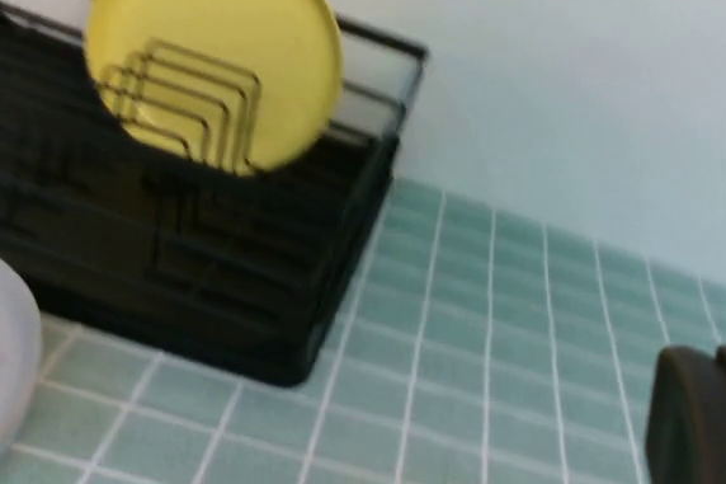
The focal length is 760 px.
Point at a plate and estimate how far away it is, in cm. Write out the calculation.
Location: (201, 10)
Edge pixels: (92, 4), (340, 86)
Apparent size = sqrt((340 - 92)**2 + (86 - 4)**2) = 261 px
True size ~ 17.9 cm
Distance from the camera = focal length * true size / apparent size = 760 * 17.9 / 261 = 52.1 cm
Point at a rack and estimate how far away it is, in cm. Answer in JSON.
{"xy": [198, 261], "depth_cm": 45.9}
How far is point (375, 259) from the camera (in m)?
0.532
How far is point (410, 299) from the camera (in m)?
0.510
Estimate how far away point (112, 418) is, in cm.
36.7
